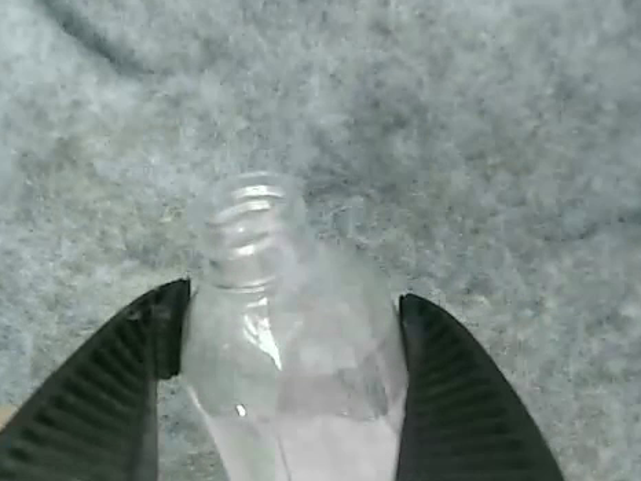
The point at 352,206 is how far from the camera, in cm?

15.5

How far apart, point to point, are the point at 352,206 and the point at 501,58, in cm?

4.8

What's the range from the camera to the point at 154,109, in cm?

14.2

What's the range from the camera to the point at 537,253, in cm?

16.2

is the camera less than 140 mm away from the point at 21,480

yes

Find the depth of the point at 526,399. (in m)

0.187

